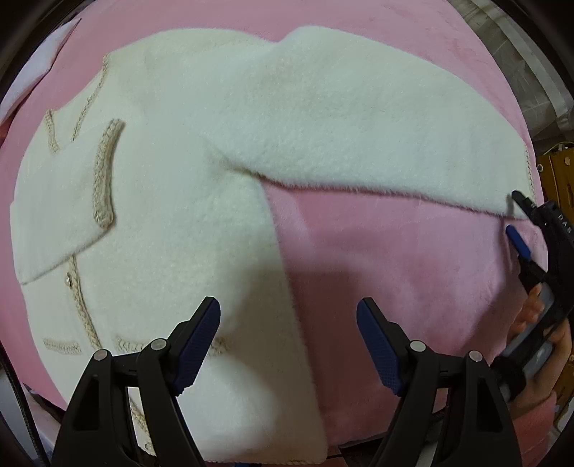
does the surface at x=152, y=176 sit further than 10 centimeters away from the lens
Yes
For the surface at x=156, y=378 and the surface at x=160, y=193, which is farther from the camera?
surface at x=160, y=193
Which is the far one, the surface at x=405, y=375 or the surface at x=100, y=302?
surface at x=100, y=302
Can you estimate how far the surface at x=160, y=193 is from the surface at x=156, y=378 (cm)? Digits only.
19.0
